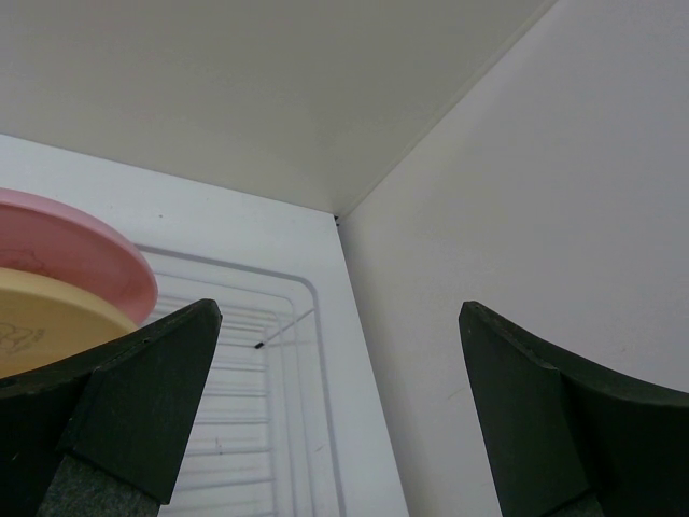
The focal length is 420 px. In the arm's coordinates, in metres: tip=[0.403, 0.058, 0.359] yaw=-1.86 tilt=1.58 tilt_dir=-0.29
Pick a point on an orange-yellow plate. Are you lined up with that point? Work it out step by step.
Orange-yellow plate: pixel (54, 320)
Where the gripper would land if lowered vertically: (140, 489)
Gap right in the picture ≈ -0.100 m
Gap up in the picture ≈ 0.051 m
Picture right, in the arm's axes = (cos(yaw), sin(yaw)) = (cos(-1.86), sin(-1.86)) = (-0.285, -0.958)
Picture up, in the arm's axes = (-sin(yaw), cos(yaw)) = (0.958, -0.285)
Move = gap right × picture right + gap up × picture up = -0.100 × (-0.285, -0.958) + 0.051 × (0.958, -0.285) = (0.077, 0.081) m
Target = tip + move = (0.403, 0.058) + (0.077, 0.081) = (0.480, 0.139) m
Distance to move = √(0.077² + 0.081²) = 0.112 m
Lined up (within 0.02 m)? 0.112 ≥ 0.02, so no
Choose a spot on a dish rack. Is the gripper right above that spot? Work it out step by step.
Dish rack: pixel (259, 457)
Where the gripper would land if lowered vertically: (140, 489)
Gap right in the picture ≈ 0.108 m
Gap up in the picture ≈ 0.044 m
Picture right, in the arm's axes = (cos(yaw), sin(yaw)) = (cos(-1.86), sin(-1.86)) = (-0.285, -0.958)
Picture up, in the arm's axes = (-sin(yaw), cos(yaw)) = (0.958, -0.285)
Move = gap right × picture right + gap up × picture up = 0.108 × (-0.285, -0.958) + 0.044 × (0.958, -0.285) = (0.011, -0.116) m
Target = tip + move = (0.403, 0.058) + (0.011, -0.116) = (0.414, -0.058) m
Distance to move = √(0.011² + (-0.116)²) = 0.117 m
Lined up (within 0.02 m)? 0.117 ≥ 0.02, so no
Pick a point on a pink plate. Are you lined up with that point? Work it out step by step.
Pink plate: pixel (48, 237)
Where the gripper would land if lowered vertically: (140, 489)
Gap right in the picture ≈ -0.124 m
Gap up in the picture ≈ 0.100 m
Picture right, in the arm's axes = (cos(yaw), sin(yaw)) = (cos(-1.86), sin(-1.86)) = (-0.285, -0.958)
Picture up, in the arm's axes = (-sin(yaw), cos(yaw)) = (0.958, -0.285)
Move = gap right × picture right + gap up × picture up = -0.124 × (-0.285, -0.958) + 0.100 × (0.958, -0.285) = (0.131, 0.090) m
Target = tip + move = (0.403, 0.058) + (0.131, 0.090) = (0.534, 0.148) m
Distance to move = √(0.131² + 0.090²) = 0.159 m
Lined up (within 0.02 m)? 0.159 ≥ 0.02, so no
